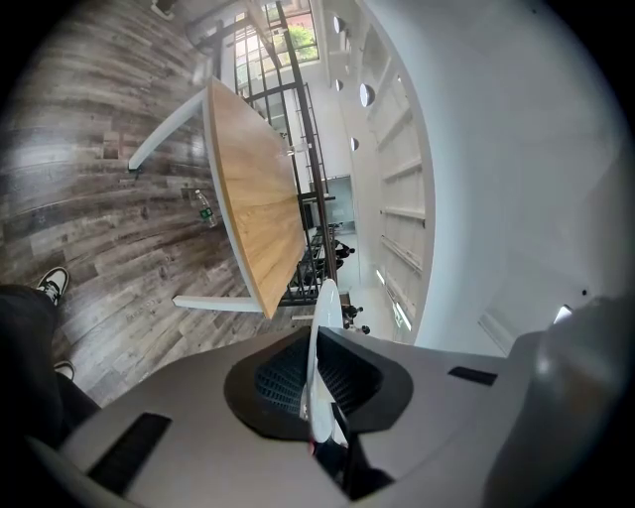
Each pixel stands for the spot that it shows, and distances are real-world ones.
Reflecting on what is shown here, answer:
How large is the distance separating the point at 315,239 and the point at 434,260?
13.070ft

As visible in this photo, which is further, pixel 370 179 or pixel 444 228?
pixel 370 179

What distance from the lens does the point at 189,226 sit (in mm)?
883

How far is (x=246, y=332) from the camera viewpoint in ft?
4.635

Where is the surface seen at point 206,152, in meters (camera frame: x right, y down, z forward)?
(-0.990, -0.914, 1.014)

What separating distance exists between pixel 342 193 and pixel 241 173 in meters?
5.936

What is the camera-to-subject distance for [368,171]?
504.7 cm

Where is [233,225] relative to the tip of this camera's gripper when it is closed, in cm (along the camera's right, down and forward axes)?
(-27.9, -14.4, 33.7)

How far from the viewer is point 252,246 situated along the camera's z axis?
1.737 ft

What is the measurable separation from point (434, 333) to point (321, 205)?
233.2cm

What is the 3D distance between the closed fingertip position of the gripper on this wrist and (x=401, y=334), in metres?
5.110

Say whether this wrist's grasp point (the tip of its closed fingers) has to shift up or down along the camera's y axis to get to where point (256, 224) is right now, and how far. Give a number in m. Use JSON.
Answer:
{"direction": "up", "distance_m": 0.169}

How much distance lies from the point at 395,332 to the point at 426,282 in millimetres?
3492

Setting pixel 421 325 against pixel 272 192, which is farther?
pixel 421 325

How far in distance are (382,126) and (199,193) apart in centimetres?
553.7

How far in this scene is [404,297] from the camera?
14.183ft

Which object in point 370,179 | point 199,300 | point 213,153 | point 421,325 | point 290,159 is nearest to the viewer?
point 213,153

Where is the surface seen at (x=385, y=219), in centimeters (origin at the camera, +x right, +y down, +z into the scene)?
(271.8, -133.5, 554.8)

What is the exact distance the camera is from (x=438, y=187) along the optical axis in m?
1.162

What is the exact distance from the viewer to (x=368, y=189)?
206.74 inches

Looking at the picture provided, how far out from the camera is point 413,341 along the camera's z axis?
6.079ft

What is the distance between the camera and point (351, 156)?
4957mm

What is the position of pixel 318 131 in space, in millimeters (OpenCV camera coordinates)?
(83, -4674, 4794)

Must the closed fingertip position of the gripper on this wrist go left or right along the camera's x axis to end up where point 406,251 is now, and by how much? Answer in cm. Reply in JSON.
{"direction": "right", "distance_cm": 286.9}

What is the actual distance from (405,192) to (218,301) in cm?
513.1

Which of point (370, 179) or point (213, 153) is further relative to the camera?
point (370, 179)

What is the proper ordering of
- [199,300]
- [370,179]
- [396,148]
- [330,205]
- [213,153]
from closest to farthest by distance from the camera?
[213,153]
[199,300]
[396,148]
[370,179]
[330,205]
